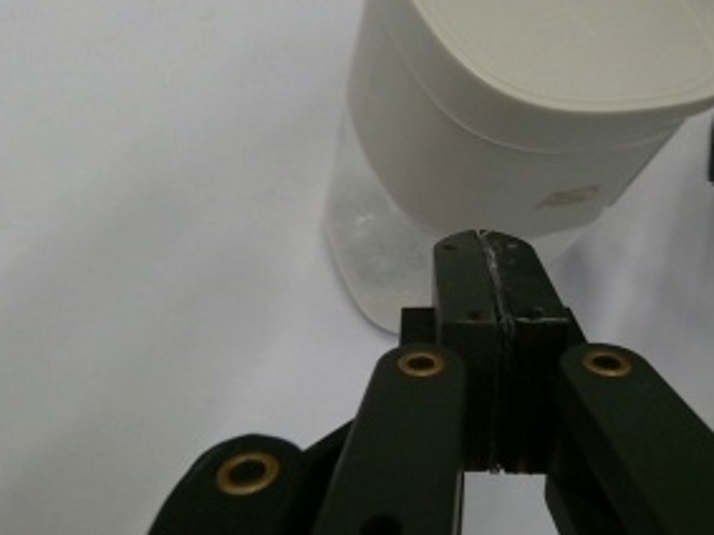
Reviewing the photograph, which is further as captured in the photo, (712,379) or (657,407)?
(712,379)

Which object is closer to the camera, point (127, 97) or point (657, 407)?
point (657, 407)

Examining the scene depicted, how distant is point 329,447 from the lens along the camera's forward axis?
2.70 inches

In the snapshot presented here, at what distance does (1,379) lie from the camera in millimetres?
171

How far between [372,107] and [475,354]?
0.330 ft

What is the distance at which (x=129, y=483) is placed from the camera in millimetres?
163

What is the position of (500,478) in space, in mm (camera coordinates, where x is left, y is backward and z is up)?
(-48, -177, -70)

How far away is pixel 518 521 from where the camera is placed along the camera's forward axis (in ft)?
0.560

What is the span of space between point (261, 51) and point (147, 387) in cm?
15.7

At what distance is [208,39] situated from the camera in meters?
0.253

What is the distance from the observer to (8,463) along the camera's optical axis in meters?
0.161

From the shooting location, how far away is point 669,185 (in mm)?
259

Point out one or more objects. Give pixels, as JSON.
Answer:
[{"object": "pitcher", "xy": [520, 107]}]

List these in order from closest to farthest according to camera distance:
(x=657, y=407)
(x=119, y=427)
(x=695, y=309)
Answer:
(x=657, y=407) → (x=119, y=427) → (x=695, y=309)

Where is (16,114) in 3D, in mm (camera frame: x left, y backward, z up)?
(124, -217, 56)

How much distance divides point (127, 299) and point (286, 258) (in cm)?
5.3

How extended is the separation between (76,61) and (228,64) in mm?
58

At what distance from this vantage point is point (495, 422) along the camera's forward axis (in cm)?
8.1
